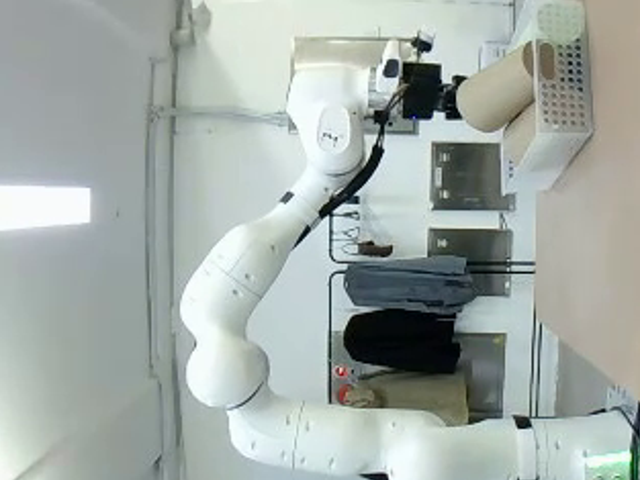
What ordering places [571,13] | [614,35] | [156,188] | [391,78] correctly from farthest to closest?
1. [156,188]
2. [391,78]
3. [571,13]
4. [614,35]

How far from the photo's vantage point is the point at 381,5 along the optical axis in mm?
4225

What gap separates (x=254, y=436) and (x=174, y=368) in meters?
3.193

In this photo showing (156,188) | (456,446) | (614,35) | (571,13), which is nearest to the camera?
(614,35)

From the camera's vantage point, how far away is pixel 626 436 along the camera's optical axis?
3.325 ft

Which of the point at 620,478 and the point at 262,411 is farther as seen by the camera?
the point at 262,411

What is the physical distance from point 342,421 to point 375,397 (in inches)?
124.75

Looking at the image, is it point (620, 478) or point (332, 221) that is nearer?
point (620, 478)

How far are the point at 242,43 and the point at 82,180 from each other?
146.6 cm

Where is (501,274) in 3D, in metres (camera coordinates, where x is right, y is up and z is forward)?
(1.047, -0.196, 4.189)

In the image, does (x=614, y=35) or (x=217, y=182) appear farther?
(x=217, y=182)

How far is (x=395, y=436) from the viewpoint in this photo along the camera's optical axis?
106.0 centimetres

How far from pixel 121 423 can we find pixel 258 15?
2.429m

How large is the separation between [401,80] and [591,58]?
1.052 feet

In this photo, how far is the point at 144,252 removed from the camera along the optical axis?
13.048ft

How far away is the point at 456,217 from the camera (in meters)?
4.198

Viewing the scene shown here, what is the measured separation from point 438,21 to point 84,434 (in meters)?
2.943

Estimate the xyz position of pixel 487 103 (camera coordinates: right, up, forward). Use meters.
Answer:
(0.221, 0.187, 0.971)

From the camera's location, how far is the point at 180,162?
4.350m

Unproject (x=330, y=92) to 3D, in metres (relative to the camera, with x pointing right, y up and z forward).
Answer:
(0.012, 0.229, 1.141)

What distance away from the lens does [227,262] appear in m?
1.168

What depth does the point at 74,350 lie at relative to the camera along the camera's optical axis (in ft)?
10.461

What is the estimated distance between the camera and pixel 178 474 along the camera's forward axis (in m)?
4.030
